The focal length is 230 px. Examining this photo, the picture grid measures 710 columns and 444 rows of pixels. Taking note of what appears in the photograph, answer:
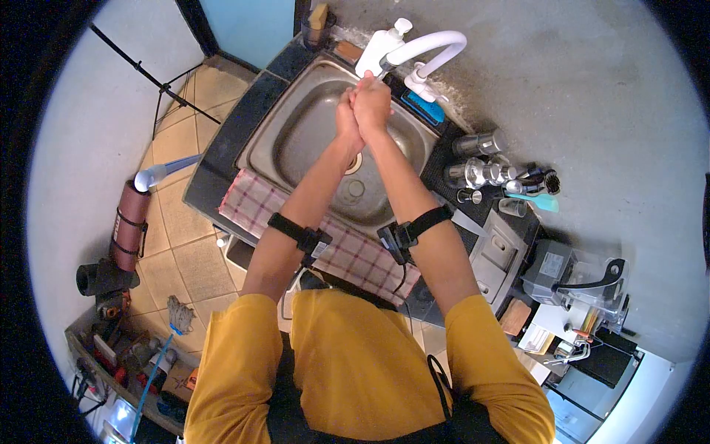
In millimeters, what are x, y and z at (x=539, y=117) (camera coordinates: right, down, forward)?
(410, -267, 408)

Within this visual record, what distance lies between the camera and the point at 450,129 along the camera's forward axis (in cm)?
64.7

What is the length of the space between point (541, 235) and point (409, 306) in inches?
29.41

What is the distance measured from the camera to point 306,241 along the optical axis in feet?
1.094

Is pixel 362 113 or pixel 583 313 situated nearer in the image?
pixel 362 113

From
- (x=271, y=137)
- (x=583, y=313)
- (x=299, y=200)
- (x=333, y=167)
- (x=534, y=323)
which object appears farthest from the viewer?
(x=534, y=323)

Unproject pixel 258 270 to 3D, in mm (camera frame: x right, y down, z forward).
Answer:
(-156, 61, 274)

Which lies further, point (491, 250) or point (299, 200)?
point (491, 250)

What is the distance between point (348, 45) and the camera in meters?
0.493

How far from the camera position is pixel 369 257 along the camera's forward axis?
1.987 feet

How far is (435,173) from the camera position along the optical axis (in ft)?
2.160

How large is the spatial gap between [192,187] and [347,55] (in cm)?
54.1

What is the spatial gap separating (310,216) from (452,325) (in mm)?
254

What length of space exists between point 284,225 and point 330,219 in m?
0.253

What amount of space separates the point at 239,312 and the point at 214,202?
35.4 cm

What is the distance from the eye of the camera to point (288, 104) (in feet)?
1.642

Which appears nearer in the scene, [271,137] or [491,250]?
[271,137]

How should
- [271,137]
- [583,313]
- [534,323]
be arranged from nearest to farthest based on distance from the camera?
[271,137], [583,313], [534,323]

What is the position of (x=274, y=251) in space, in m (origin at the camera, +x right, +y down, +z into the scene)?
(-0.135, 0.036, 0.287)

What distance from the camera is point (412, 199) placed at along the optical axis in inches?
12.59

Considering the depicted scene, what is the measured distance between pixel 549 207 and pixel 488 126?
0.327 meters

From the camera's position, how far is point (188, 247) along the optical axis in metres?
1.130

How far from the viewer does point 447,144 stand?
652 mm
